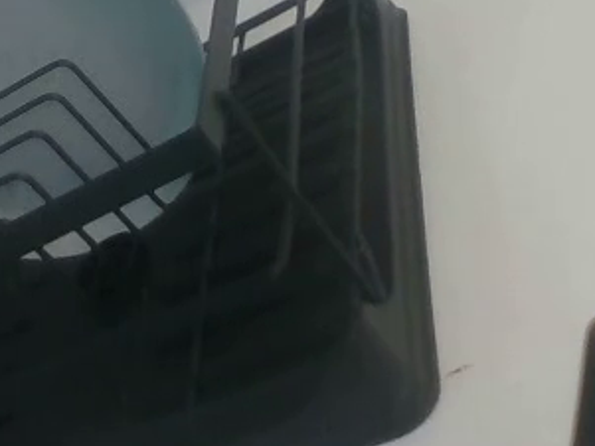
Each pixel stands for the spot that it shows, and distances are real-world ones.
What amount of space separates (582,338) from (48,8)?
0.899 feet

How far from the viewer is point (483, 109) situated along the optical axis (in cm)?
51.6

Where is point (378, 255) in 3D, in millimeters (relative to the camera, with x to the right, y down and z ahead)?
(29, 12, 431)

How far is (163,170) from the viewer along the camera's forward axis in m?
0.349

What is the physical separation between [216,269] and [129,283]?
0.056m

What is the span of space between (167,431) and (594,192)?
0.566ft

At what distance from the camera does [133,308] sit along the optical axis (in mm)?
506

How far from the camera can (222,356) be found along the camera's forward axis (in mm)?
418

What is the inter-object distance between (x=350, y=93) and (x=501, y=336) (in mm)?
139

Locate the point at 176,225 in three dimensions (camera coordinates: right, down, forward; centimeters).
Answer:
(-5.4, 0.1, 53.0)

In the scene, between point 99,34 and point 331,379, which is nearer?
point 331,379

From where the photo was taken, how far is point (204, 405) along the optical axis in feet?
1.308

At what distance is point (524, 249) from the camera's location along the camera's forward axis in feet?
1.418

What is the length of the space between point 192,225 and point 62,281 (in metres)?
0.072

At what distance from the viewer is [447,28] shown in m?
0.588

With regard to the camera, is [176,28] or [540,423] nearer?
[540,423]

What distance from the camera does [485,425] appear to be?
380mm

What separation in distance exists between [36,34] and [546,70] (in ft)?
0.733

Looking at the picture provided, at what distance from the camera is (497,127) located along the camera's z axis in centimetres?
50.1

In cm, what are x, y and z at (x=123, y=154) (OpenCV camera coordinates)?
(-8.1, -3.2, 55.0)

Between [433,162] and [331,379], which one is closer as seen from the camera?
[331,379]
